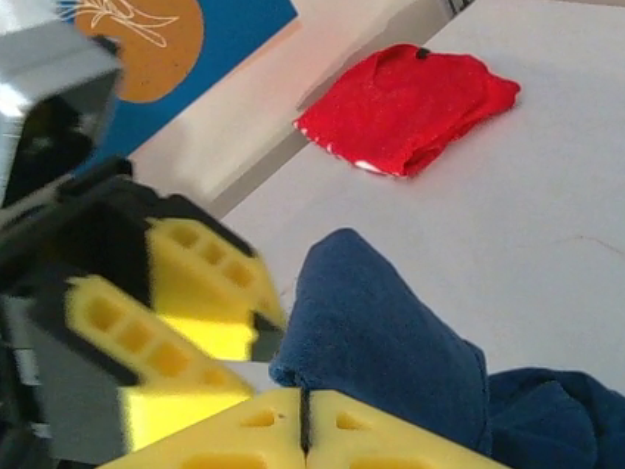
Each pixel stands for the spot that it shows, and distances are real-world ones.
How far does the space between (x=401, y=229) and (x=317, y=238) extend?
102mm

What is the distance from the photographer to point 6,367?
0.179m

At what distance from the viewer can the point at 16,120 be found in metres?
0.141

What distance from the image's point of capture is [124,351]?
0.528 ft

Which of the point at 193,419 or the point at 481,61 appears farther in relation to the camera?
the point at 481,61

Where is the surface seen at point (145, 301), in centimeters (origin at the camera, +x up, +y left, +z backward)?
(-2.5, 6.2, -21.4)

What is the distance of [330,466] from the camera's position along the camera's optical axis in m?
0.068

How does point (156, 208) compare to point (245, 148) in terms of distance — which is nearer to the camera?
point (156, 208)

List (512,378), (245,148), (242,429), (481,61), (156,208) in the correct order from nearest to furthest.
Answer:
(242,429) → (156,208) → (512,378) → (481,61) → (245,148)

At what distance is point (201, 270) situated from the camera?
19.8cm

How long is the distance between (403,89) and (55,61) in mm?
596

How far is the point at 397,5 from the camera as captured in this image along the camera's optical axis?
84.5 centimetres

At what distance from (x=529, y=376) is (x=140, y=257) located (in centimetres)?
30.9

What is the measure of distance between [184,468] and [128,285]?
154 mm

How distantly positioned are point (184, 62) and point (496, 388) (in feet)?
1.768

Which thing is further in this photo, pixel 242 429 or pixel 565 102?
pixel 565 102

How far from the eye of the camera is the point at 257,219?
0.739 meters

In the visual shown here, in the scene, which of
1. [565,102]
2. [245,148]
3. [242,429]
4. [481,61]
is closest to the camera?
[242,429]

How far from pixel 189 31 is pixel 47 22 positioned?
0.596 metres

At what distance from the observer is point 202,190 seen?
0.816 meters

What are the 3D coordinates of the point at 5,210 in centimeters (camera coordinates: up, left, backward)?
(0.8, 9.9, -18.4)

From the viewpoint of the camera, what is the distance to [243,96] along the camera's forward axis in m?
0.786

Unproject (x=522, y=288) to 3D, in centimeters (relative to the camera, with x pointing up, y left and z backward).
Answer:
(-4.4, -17.3, -48.2)
